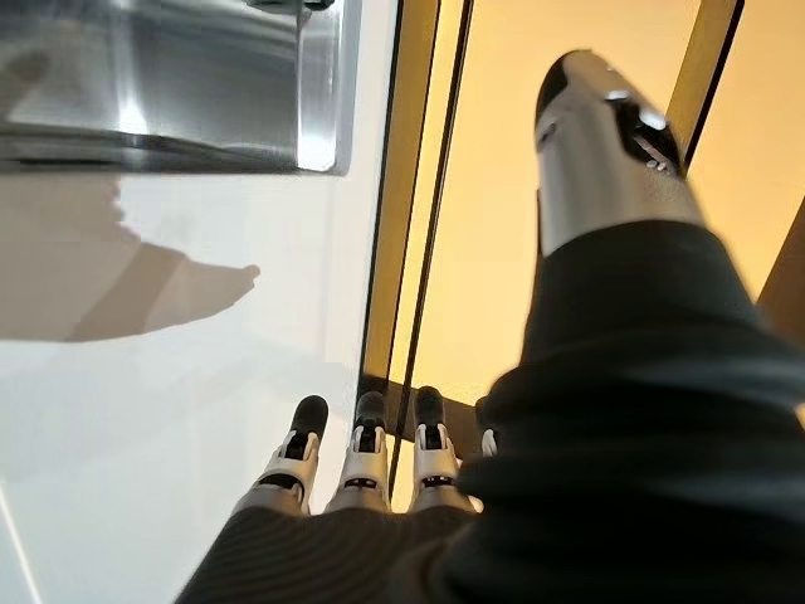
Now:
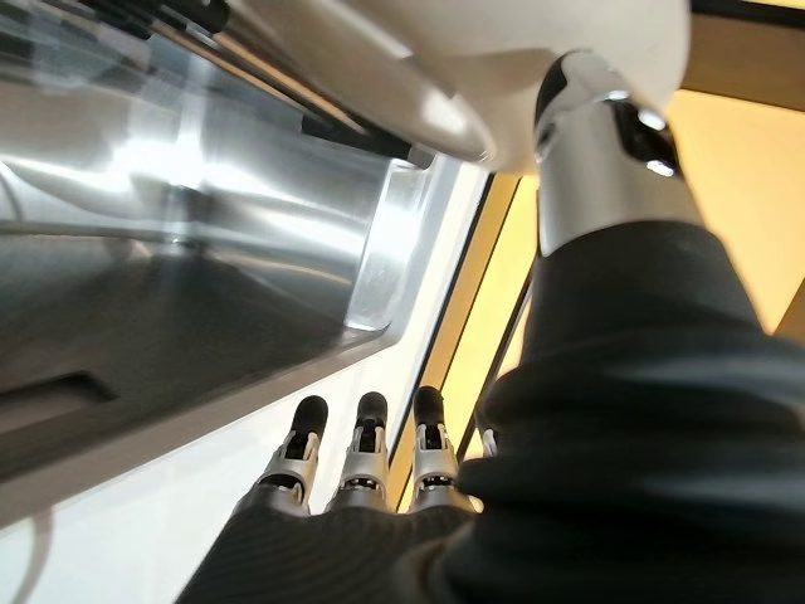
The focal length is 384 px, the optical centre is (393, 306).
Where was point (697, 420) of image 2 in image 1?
on the gripper
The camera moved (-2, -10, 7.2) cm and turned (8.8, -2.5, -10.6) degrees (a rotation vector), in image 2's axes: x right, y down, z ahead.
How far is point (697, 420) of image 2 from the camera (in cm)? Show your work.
Match in image 1: it moves with the camera, so can't triangulate
Estimated depth ~ 3.9 cm
